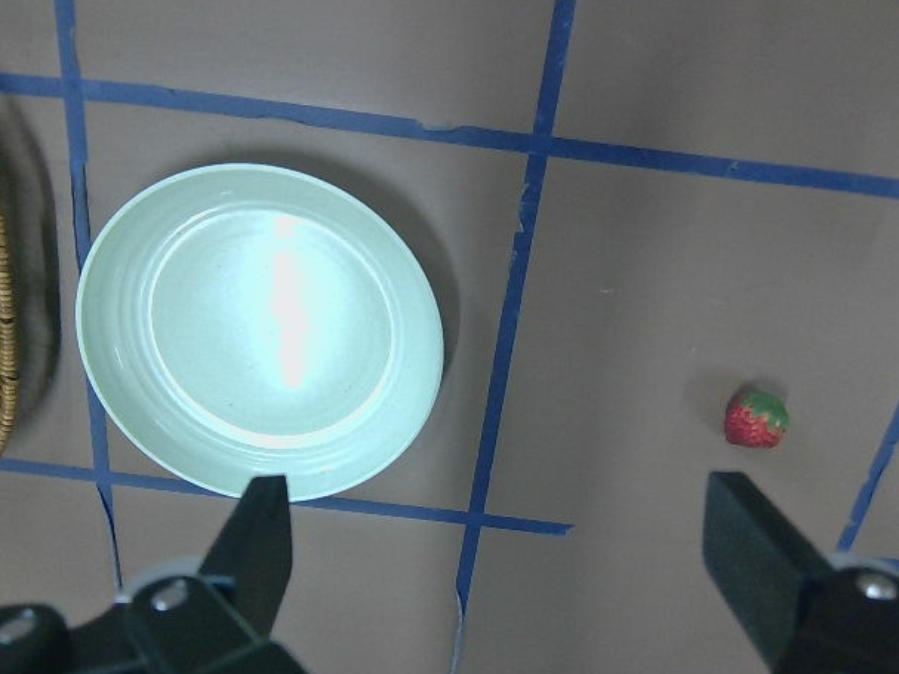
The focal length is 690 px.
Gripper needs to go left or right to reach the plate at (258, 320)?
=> Left for the plate at (258, 320).
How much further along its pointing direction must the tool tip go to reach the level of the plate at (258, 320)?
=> 0.228 m forward.
